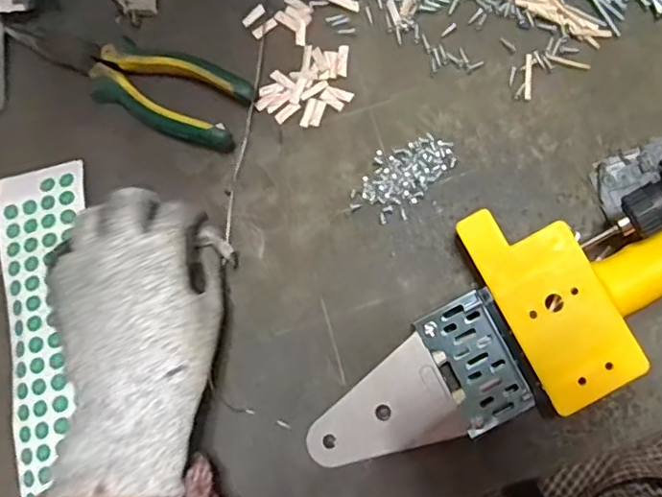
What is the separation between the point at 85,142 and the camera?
43.5 cm

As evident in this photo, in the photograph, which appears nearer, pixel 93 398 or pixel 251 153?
pixel 93 398

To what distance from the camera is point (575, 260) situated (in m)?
0.319

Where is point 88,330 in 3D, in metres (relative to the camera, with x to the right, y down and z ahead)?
(-0.122, 0.041, 0.335)

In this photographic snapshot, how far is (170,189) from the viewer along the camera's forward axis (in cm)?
41.5

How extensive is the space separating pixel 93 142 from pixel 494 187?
0.278m

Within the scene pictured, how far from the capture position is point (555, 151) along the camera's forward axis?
377 mm

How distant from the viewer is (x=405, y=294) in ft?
1.255

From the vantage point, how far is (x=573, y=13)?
0.384 m

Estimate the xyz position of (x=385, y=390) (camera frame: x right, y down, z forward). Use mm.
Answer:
(35, 86, 360)

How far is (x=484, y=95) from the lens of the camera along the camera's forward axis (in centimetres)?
39.1

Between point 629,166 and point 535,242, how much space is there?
10.3 centimetres

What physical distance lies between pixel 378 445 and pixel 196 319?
130 mm

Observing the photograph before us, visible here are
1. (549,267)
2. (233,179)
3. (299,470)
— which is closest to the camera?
(549,267)

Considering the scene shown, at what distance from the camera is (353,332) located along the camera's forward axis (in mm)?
385

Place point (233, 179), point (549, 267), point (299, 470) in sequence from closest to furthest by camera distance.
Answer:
point (549, 267) → point (299, 470) → point (233, 179)

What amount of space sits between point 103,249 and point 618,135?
32.7 centimetres

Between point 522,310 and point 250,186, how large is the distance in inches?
7.92

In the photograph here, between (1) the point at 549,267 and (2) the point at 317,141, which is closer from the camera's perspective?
(1) the point at 549,267

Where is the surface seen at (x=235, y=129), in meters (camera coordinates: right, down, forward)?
(-0.064, -0.084, 0.419)

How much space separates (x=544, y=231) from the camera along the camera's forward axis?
1.065ft

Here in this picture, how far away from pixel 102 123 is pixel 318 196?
161 mm

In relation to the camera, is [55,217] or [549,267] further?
[55,217]
